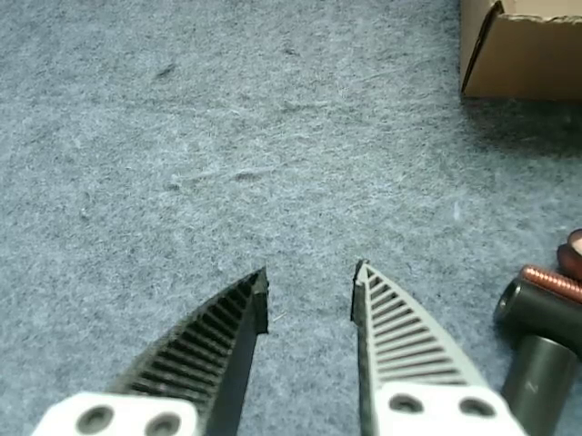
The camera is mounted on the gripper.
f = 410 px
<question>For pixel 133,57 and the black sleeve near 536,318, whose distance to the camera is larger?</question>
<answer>pixel 133,57</answer>
